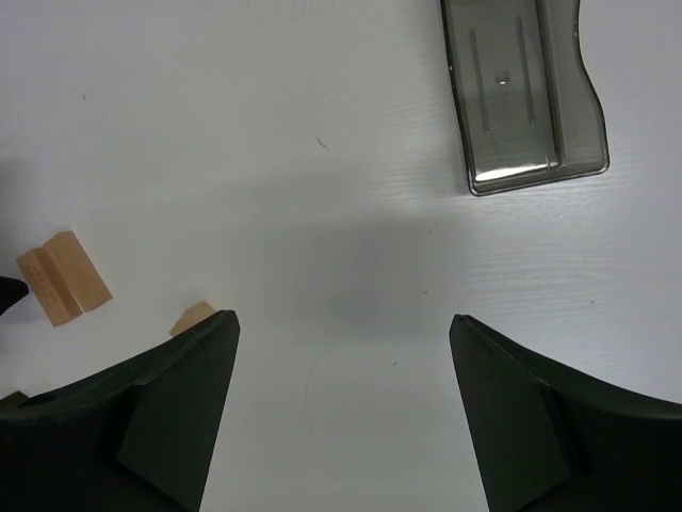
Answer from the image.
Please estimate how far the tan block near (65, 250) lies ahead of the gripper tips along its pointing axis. 17.9 centimeters
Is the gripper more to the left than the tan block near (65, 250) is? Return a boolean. false
